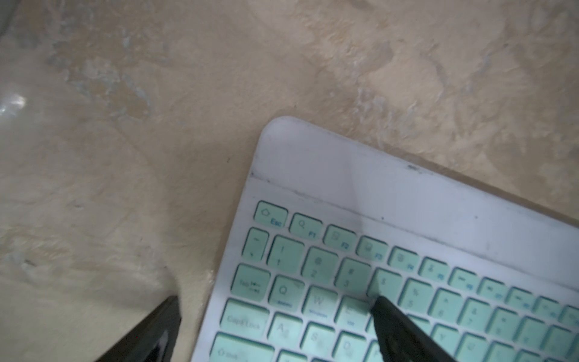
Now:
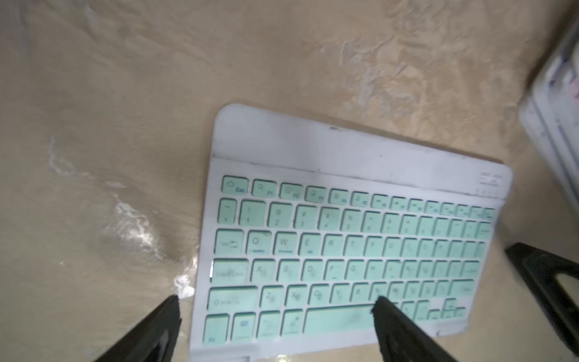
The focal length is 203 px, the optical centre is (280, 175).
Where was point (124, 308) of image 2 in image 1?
out of view
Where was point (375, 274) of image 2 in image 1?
out of view
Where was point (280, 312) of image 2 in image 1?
out of view
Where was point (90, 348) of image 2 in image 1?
out of view
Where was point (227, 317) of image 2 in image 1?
out of view
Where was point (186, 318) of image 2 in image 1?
out of view
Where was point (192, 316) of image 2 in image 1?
out of view
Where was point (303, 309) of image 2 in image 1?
out of view
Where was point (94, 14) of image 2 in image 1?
[41, 275]
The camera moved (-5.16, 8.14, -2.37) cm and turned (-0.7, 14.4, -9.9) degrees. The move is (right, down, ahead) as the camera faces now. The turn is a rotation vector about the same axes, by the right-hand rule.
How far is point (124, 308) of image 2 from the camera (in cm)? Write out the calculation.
Same point in image 1: out of view, so can't triangulate
Estimated depth: about 11.1 cm
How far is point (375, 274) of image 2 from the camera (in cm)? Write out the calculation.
Same point in image 1: out of view, so can't triangulate
Estimated depth: about 15.5 cm
